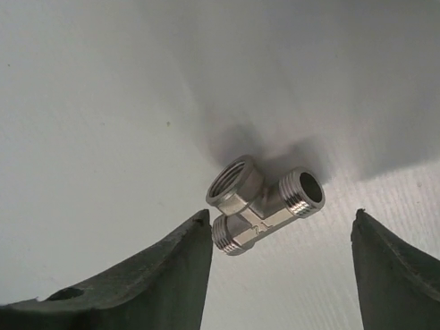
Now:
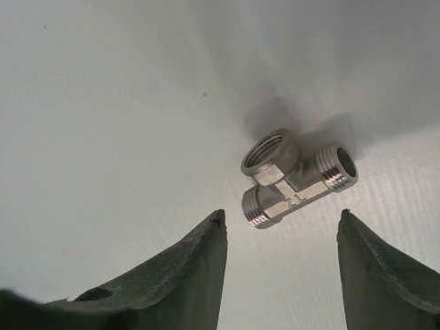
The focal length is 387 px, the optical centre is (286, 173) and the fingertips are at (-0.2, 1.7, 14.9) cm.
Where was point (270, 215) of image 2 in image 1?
[240, 243]
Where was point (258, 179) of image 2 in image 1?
[221, 208]
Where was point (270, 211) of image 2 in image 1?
[239, 239]
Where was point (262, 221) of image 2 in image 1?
[233, 249]
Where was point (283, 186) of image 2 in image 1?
[248, 214]
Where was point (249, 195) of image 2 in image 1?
[218, 223]
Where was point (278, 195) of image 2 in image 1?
[245, 223]
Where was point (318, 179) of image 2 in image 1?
[282, 206]
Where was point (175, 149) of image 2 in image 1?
[145, 177]
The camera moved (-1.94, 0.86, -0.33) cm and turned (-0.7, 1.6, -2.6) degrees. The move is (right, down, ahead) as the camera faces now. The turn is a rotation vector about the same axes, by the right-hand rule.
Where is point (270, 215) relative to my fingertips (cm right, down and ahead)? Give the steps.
Same point in image 1: (240, 243)
Lens distortion: small
Without the rotation = (240, 243) rotated by (0.7, -1.6, 2.6) degrees = (226, 236)
Shift in x = 226 - 270 = -44 px
Pixels from centre = 226 - 286 = -60 px
Depth = (focal length * move right - pixels from centre * move ahead) / shift = (387 * (-1.94) - (-60) * (-0.33)) / (-44) = (-750.78 - 19.8) / (-44) = -770.58 / (-44) = 17.5 cm
Right of the camera = (x - centre x) * depth / focal length = (270 - 286) * 17.5 / 387 = -0.7 cm
Down from the camera = (y - centre y) * depth / focal length = (215 - 173) * 17.5 / 387 = 1.9 cm
Offset = (right, down, depth) - fingertips = (-0.7, 1.9, 17.5) - (-0.2, 1.7, 14.9) = (-0.5, 0.2, 2.6) cm
Between the fingers? no
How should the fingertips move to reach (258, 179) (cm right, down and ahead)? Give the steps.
Same point in image 1: (221, 208)
Lens distortion: small
Without the rotation = (221, 208) rotated by (0.7, -1.6, 2.6) degrees = (208, 200)
Shift in x = 208 - 258 = -50 px
Pixels from centre = 208 - 286 = -78 px
Depth = (focal length * move right - pixels from centre * move ahead) / shift = (387 * (-1.94) - (-78) * (-0.33)) / (-50) = (-750.78 - 25.74) / (-50) = -776.52 / (-50) = 15.5 cm
Right of the camera = (x - centre x) * depth / focal length = (258 - 286) * 15.5 / 387 = -1.1 cm
Down from the camera = (y - centre y) * depth / focal length = (179 - 173) * 15.5 / 387 = 0.2 cm
Offset = (right, down, depth) - fingertips = (-1.1, 0.2, 15.5) - (-0.2, 1.7, 14.9) = (-0.9, -1.5, 0.6) cm
Between the fingers? maybe
